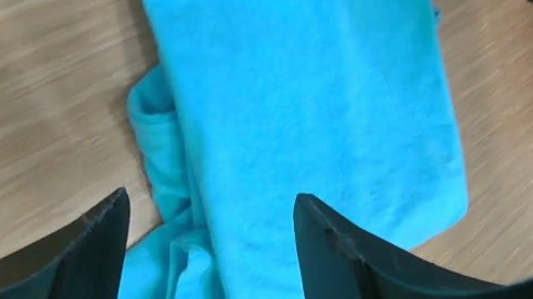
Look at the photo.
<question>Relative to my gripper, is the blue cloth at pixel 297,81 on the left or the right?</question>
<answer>right</answer>
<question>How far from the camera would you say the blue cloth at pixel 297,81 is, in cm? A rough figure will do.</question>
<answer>23 centimetres</answer>
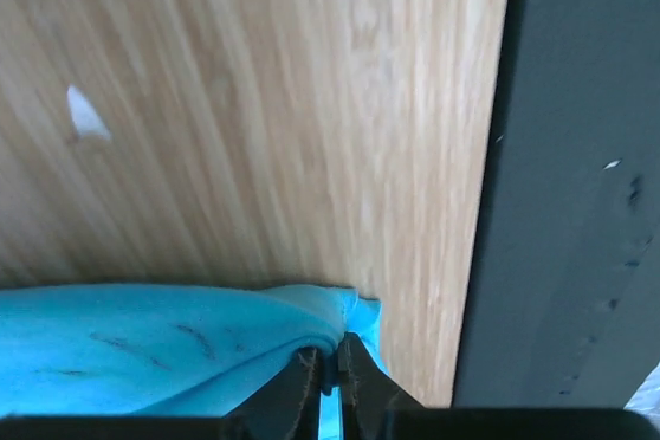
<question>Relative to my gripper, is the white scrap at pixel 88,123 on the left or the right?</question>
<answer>left</answer>
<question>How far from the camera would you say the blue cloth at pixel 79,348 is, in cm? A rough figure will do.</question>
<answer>13 centimetres</answer>
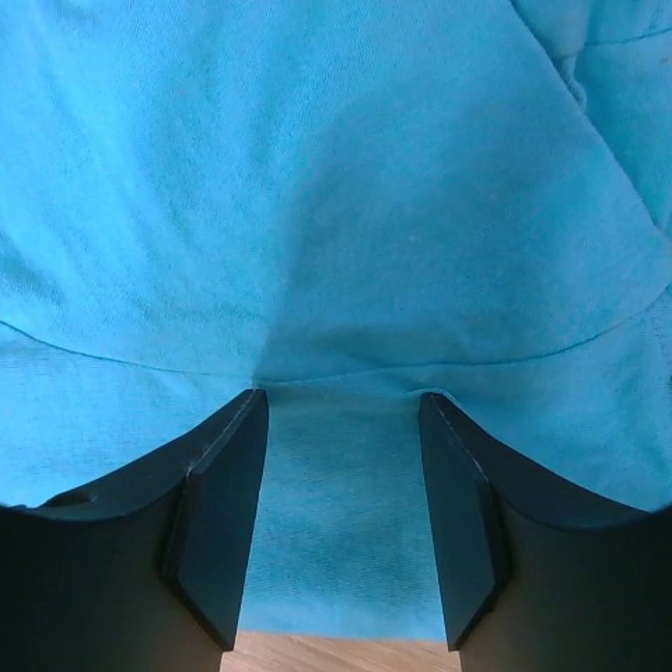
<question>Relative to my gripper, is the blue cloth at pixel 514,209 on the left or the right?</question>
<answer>right</answer>
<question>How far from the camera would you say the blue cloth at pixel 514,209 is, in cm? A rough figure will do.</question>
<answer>14 centimetres</answer>
